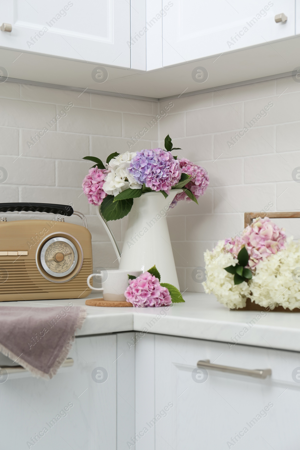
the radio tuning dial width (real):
10 centimetres.
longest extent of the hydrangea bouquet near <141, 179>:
33 centimetres.
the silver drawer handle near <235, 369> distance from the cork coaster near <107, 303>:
42 centimetres.
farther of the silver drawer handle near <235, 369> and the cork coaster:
The cork coaster.
